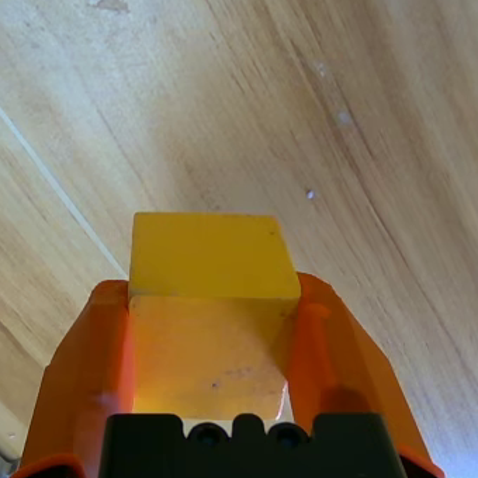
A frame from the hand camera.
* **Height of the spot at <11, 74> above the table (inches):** 0.0
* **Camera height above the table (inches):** 7.4
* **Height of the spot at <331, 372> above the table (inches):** 4.3
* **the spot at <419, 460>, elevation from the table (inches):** 5.0
